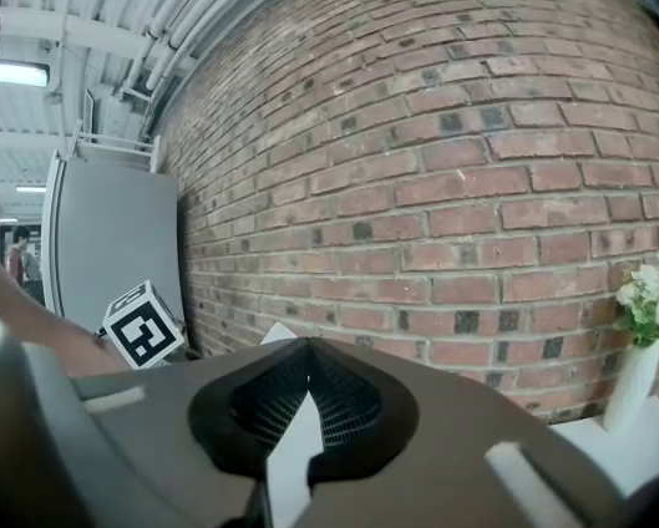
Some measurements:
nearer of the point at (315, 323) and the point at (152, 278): the point at (315, 323)
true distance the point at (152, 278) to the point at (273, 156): 670 mm
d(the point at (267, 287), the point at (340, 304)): 220 mm
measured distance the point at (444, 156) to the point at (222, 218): 651 mm
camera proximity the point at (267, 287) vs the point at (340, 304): the point at (340, 304)
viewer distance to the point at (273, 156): 445 mm
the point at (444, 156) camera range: 271 mm
